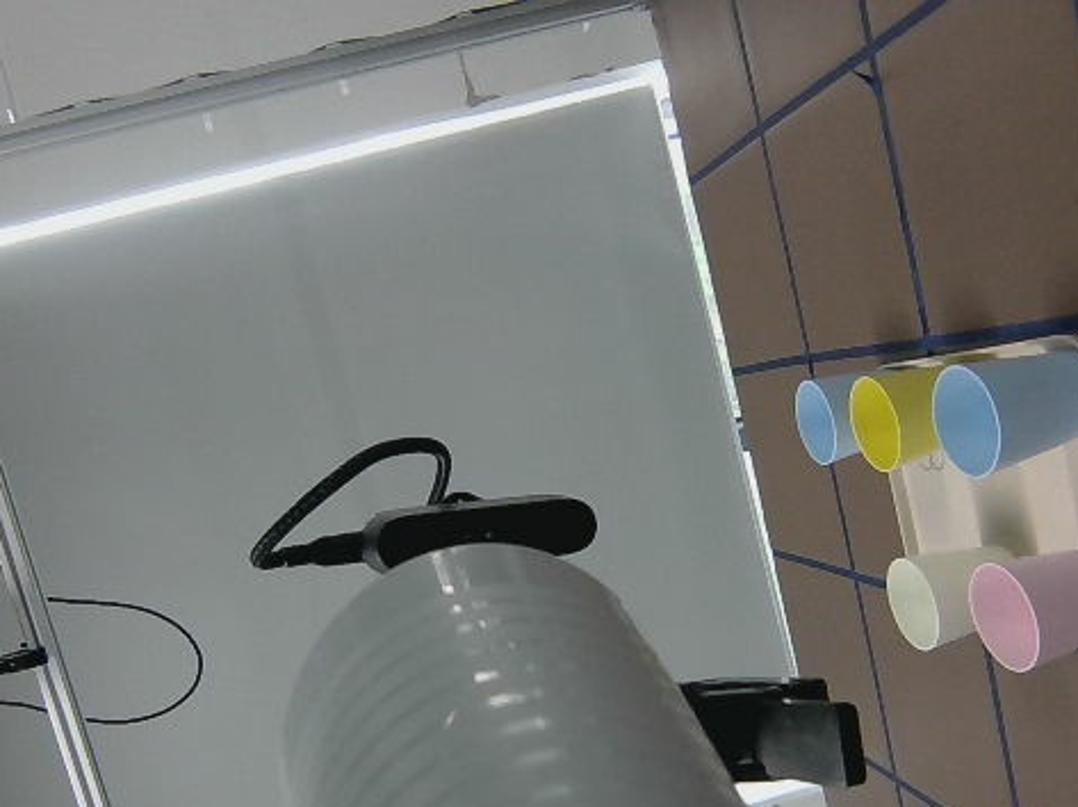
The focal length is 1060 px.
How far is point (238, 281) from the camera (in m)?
2.330
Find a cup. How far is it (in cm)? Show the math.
Position in the image: (1042, 605)
Opposite edges: (1046, 554), (1063, 655)
Apparent size = √((1063 − 1046)² + (655 − 554)²) = 102 px
Real size ≈ 6.8 cm
Depth = focal length × real size / apparent size = 1060 × 6.8 / 102 = 70.7 cm
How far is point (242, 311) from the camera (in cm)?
234.0
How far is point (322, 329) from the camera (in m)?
2.357
